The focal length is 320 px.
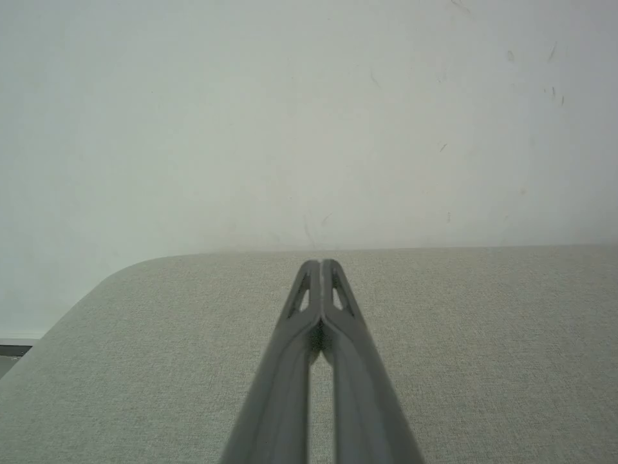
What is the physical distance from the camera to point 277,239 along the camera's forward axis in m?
0.61

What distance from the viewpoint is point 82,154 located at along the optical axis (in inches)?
21.76

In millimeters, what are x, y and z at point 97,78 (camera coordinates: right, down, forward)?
(-318, -230, 494)

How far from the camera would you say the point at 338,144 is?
52.0 cm

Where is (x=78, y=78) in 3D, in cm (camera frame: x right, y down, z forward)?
(-34.7, -23.2, 49.5)

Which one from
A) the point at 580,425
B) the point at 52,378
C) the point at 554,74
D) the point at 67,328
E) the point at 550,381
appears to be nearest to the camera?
the point at 580,425

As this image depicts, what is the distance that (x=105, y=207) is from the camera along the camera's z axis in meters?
0.60

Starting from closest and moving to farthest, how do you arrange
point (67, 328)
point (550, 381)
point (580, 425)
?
1. point (580, 425)
2. point (550, 381)
3. point (67, 328)

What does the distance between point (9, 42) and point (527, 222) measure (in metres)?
0.89

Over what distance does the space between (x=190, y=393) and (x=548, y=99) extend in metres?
0.61

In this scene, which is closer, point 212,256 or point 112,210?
point 212,256

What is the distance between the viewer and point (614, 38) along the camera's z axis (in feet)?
1.36

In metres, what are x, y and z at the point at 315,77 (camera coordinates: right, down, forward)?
(0.010, -0.230, 0.478)

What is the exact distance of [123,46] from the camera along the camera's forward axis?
472 mm

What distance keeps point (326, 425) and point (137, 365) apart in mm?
182

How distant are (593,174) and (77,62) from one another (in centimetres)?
84.9

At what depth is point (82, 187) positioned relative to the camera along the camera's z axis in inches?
22.99

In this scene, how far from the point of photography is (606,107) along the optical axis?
0.46 meters

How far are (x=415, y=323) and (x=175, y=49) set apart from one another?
491 millimetres

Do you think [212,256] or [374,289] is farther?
[212,256]

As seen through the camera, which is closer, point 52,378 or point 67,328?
point 52,378

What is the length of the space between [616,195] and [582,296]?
362 millimetres

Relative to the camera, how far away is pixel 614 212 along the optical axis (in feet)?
1.73
